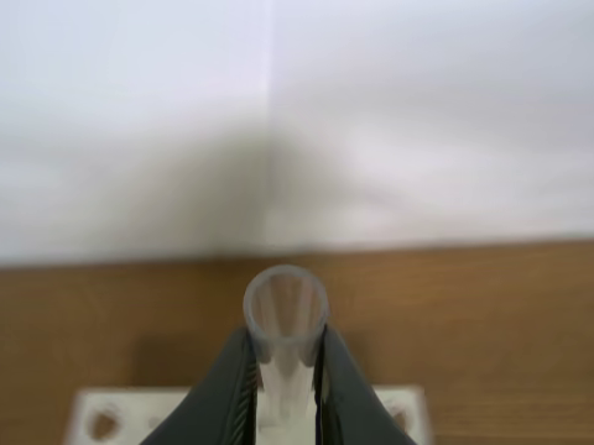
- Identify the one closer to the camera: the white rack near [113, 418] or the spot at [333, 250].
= white rack near [113, 418]
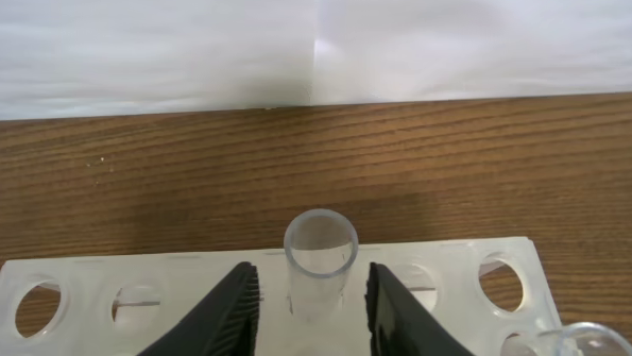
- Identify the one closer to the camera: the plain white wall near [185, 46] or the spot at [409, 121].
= plain white wall near [185, 46]
